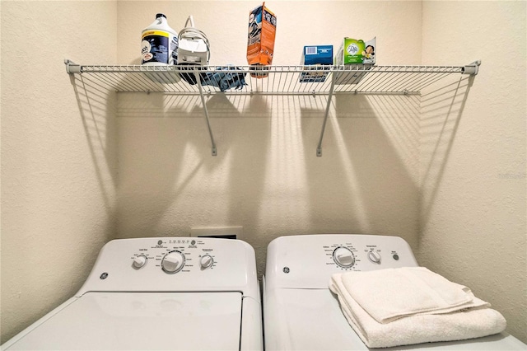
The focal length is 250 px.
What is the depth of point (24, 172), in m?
0.793
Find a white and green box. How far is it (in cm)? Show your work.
Pixel: (355, 58)
Edge pixels: (342, 83), (373, 38)
Size in the image = √((373 − 342)² + (83 − 38)²) = 55 px
Physical size ≈ 21.6 cm
Depth = focal length × physical size ÷ size in the image = 250 × 21.6 ÷ 55 = 98.2 cm
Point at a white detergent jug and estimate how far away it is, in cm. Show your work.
Pixel: (160, 48)
Edge pixels: (156, 14), (163, 82)
Size in the image = √((163 − 156)² + (82 − 14)²) = 68 px
Physical size ≈ 27.4 cm
Depth = focal length × physical size ÷ size in the image = 250 × 27.4 ÷ 68 = 100.7 cm
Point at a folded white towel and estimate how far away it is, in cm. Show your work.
Pixel: (417, 323)
Edge pixels: (344, 315), (502, 329)
Size in the image = √((502 − 344)² + (329 − 315)²) = 159 px
Physical size ≈ 44.3 cm
Depth = focal length × physical size ÷ size in the image = 250 × 44.3 ÷ 159 = 69.7 cm
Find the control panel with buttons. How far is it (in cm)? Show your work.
Pixel: (171, 265)
Edge pixels: (94, 269), (254, 260)
Size in the image = √((254 − 94)² + (269 − 260)²) = 160 px
Physical size ≈ 62.9 cm
Depth = focal length × physical size ÷ size in the image = 250 × 62.9 ÷ 160 = 98.3 cm
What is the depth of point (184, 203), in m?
1.256
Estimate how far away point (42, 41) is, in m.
0.854
